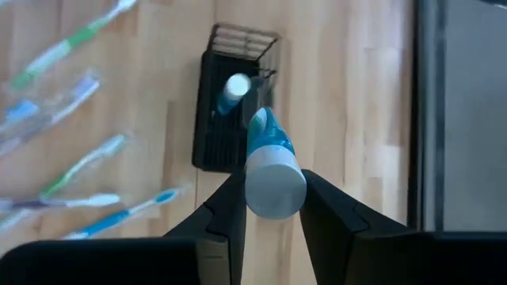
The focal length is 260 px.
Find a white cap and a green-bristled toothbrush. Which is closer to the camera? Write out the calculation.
White cap: pixel (275, 181), depth ≈ 9.0 cm
Green-bristled toothbrush: pixel (115, 143), depth ≈ 32.5 cm
Comparison: 9.0 < 32.5
Closer to the camera: white cap
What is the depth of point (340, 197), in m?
0.079
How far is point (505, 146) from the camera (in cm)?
50.9
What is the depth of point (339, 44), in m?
0.416
